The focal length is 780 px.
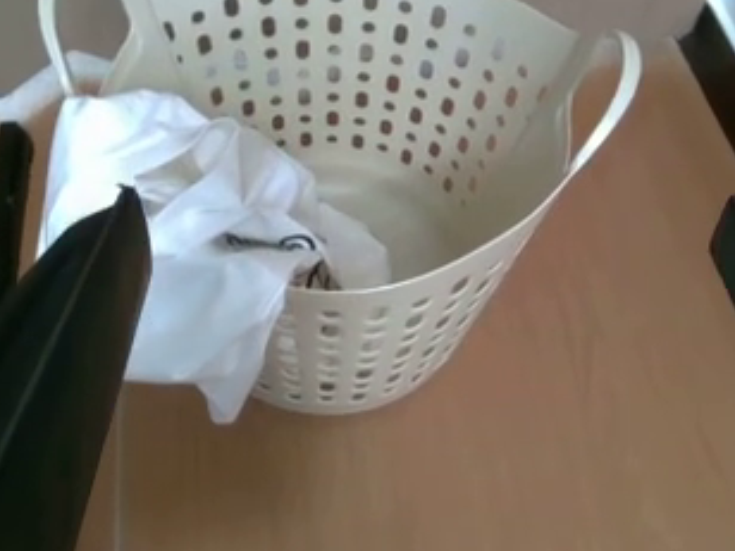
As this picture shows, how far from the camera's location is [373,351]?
62.1 cm

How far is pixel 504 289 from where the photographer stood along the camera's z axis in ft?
2.97

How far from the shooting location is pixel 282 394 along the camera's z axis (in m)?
0.74

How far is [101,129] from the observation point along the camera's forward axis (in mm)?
545

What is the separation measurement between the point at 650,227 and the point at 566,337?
0.692 ft

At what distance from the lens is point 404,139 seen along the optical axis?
2.891 feet

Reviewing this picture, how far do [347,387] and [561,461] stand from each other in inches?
10.29

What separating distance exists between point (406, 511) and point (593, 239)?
16.47 inches

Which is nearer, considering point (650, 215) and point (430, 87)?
point (430, 87)

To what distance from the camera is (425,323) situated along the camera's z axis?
1.941ft

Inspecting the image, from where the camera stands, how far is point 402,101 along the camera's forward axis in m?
0.84

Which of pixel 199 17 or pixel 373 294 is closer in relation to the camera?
pixel 373 294

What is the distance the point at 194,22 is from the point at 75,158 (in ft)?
0.81

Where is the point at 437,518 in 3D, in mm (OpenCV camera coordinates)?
(70, 241, 765)

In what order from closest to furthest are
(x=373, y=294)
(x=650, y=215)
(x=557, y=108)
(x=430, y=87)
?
(x=373, y=294), (x=557, y=108), (x=430, y=87), (x=650, y=215)

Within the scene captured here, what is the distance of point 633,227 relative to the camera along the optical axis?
3.203 ft

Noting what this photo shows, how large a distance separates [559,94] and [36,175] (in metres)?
0.66

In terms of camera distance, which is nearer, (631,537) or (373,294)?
(373,294)

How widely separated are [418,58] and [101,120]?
0.36m

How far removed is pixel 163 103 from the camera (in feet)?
1.89

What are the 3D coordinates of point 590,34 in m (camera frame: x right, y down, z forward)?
(0.183, -0.197, 0.623)

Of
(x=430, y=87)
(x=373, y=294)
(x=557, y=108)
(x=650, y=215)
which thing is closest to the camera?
(x=373, y=294)

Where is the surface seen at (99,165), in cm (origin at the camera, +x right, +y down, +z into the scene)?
(-18.8, -7.7, 53.9)
